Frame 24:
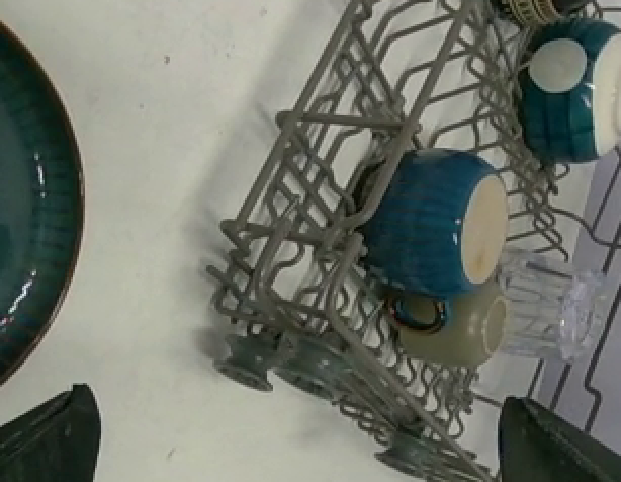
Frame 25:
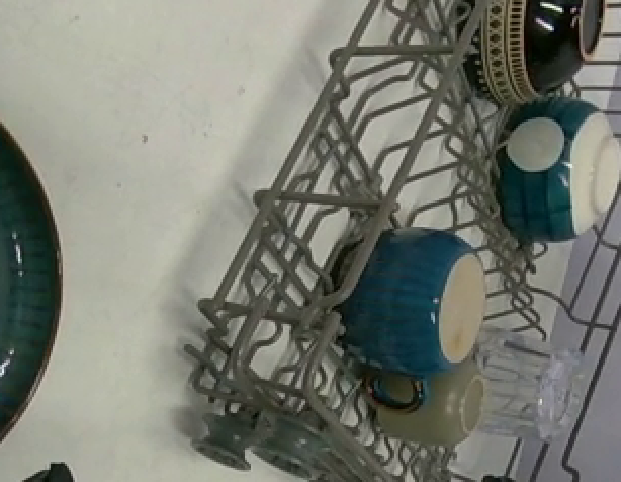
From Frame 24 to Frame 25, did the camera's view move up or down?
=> up
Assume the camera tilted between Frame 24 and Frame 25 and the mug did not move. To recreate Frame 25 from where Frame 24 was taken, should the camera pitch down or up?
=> up
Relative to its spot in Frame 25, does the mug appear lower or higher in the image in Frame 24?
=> higher
